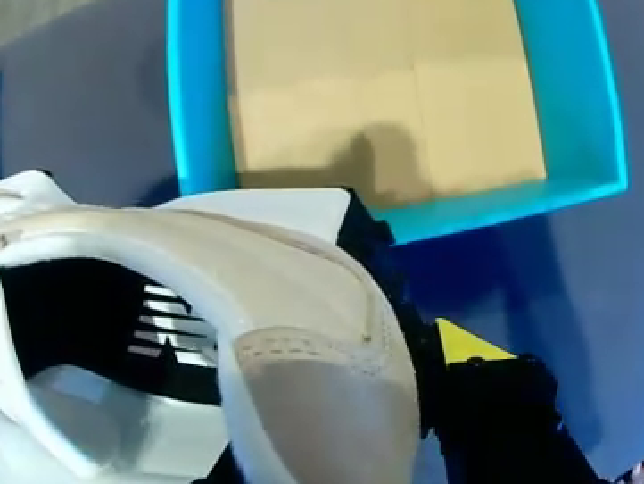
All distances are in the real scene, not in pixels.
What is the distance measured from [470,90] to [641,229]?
338 millimetres

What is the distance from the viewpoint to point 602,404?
453 millimetres

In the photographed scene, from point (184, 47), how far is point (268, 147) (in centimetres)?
15.0

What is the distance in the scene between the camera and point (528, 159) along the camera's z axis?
0.382 metres

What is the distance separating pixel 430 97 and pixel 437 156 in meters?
0.066

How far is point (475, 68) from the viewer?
1.194ft

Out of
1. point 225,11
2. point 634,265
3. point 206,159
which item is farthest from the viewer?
point 634,265

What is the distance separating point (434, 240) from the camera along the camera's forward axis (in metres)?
0.406

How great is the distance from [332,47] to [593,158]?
0.978 feet

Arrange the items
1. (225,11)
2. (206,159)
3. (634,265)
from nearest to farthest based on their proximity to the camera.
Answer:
(206,159)
(225,11)
(634,265)

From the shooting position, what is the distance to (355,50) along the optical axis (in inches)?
14.39

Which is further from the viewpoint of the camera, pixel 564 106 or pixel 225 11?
pixel 225 11

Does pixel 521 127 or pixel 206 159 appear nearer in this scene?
pixel 206 159

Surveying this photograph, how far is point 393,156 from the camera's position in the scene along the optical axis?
38.6 cm

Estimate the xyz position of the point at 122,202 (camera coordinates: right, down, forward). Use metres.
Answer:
(-0.245, -0.037, 0.410)

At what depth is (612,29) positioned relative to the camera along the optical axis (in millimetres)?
346

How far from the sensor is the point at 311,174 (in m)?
0.393

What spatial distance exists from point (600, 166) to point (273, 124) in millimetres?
337

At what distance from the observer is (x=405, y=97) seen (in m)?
0.374

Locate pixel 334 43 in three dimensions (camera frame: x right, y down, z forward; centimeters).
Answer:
(0.6, -21.1, 36.5)

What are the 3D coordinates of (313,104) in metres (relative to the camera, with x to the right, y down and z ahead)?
(-0.013, -0.143, 0.378)

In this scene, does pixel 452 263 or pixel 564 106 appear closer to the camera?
pixel 564 106

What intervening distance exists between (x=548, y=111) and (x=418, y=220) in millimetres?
218
